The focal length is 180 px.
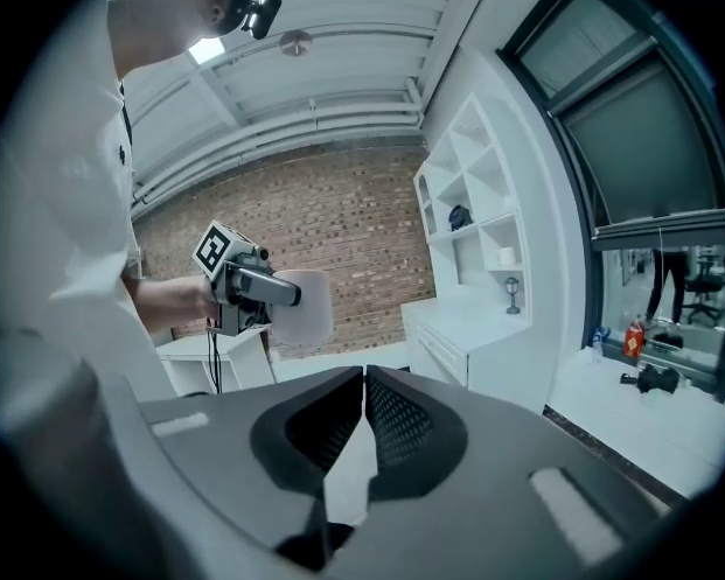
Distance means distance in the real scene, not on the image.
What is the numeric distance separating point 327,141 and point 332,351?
2.208 metres

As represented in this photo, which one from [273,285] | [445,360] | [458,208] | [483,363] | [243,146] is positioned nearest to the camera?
[273,285]

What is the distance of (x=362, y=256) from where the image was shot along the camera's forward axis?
5.404 ft

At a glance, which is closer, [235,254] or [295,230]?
[235,254]

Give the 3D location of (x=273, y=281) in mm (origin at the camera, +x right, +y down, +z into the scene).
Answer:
(-99, -9, 186)

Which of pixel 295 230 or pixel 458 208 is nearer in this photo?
pixel 458 208

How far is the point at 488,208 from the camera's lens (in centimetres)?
82.5

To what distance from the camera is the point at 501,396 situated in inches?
24.13

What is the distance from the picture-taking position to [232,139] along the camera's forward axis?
3.732 feet

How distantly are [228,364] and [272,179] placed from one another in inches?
71.63

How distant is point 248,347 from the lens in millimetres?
1345

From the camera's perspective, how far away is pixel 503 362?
59.3cm

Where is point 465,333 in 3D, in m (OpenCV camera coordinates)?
(0.468, 0.201, 0.730)

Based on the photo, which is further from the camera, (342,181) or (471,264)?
(342,181)

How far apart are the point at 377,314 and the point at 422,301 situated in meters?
0.441

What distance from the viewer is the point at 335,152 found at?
60.61 inches

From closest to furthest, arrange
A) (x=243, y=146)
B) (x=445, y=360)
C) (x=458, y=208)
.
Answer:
(x=445, y=360) → (x=458, y=208) → (x=243, y=146)

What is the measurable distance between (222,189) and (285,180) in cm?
79.6

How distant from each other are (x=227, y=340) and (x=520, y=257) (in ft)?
7.434

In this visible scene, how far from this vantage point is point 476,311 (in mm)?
946

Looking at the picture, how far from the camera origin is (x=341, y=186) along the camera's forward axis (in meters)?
1.576

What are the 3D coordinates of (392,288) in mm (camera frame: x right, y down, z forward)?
(293, -11, 1686)

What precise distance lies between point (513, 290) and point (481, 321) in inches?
8.93
